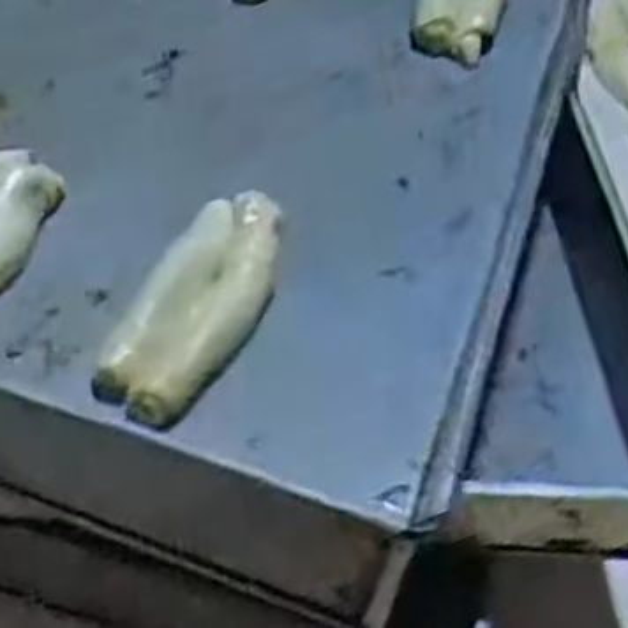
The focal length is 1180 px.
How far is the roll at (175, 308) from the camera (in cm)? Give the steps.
Edge pixels: (271, 197), (127, 416)
Actual span ≈ 9.3 cm
Span in the image = √((271 − 127)² + (416 − 197)²) = 262 px
Depth = focal length × actual span / span in the image = 1180 × 9.3 / 262 = 41.9 cm
